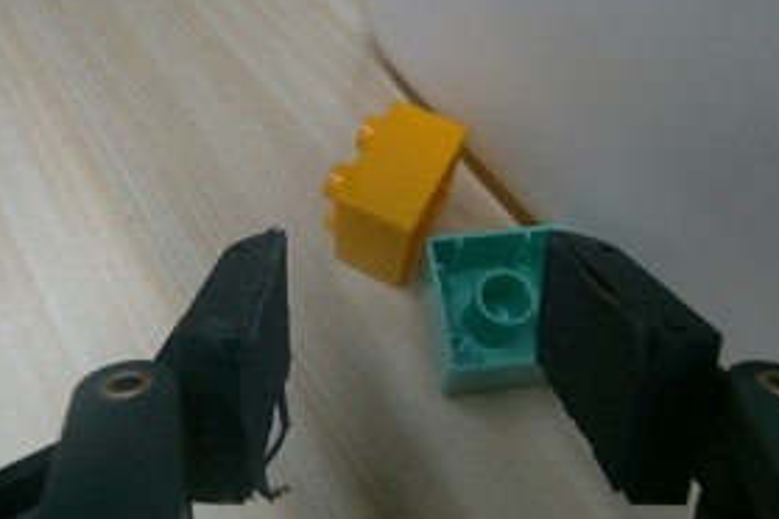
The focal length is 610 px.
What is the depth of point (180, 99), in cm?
18.2
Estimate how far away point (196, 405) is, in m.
0.071
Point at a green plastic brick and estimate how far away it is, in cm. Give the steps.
Pixel: (484, 266)
Edges: (486, 231), (501, 387)
Apparent span = √((501 − 486)² + (387 − 231)²) = 157 px
True span ≈ 3.5 cm
Depth = focal length × true span ÷ apparent span = 610 × 3.5 ÷ 157 = 13.6 cm
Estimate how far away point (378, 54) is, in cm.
19.3
